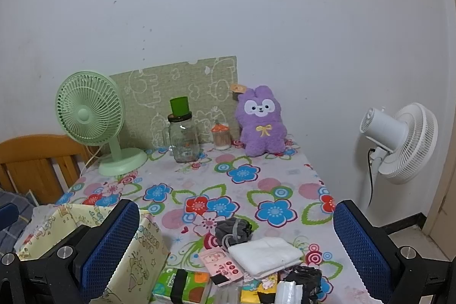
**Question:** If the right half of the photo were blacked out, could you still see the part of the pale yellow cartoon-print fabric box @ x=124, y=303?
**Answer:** Yes.

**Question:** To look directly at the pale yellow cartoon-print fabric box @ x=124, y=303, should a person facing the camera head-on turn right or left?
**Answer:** Right.

